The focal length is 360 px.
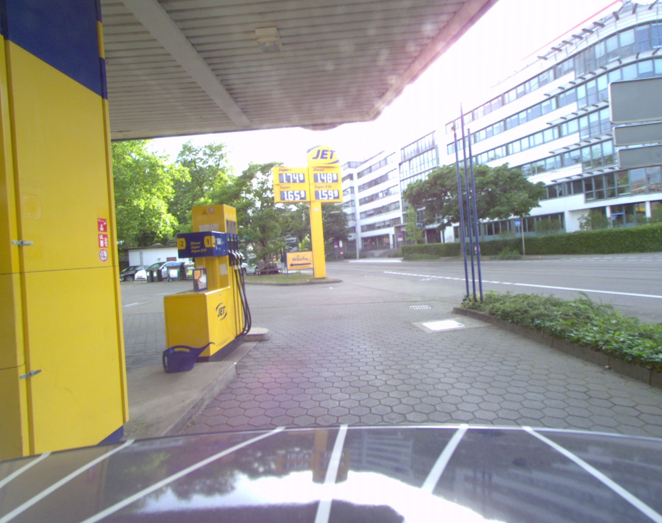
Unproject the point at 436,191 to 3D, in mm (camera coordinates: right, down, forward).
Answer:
(9995, -6614, 32711)

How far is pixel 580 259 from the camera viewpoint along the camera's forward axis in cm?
2389

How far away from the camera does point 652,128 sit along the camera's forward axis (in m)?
5.95

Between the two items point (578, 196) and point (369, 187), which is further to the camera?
point (369, 187)

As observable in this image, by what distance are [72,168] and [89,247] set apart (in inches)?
21.9

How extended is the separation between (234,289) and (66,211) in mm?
3643

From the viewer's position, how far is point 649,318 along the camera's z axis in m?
7.31

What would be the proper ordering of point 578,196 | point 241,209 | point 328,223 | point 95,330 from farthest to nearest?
point 328,223 → point 578,196 → point 241,209 → point 95,330

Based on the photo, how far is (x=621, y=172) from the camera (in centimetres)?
597

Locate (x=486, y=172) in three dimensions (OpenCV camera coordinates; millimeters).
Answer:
(14050, -7977, 30952)

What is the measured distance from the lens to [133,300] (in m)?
17.3

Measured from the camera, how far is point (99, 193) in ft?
8.89

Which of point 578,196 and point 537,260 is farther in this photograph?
point 578,196

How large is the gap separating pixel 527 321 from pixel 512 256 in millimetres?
26376

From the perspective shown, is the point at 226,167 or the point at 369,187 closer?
the point at 226,167

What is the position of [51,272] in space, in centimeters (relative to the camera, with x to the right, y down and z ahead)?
(-173, 7, 230)

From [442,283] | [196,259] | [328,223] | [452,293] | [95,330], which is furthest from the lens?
[328,223]

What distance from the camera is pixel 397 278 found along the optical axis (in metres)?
21.1

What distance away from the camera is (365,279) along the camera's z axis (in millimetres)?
22516

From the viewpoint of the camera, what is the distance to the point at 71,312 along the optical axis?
245 centimetres

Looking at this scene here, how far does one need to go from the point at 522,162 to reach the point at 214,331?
44677mm

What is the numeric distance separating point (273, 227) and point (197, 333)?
2058 centimetres

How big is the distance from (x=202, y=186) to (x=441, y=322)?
57680 mm
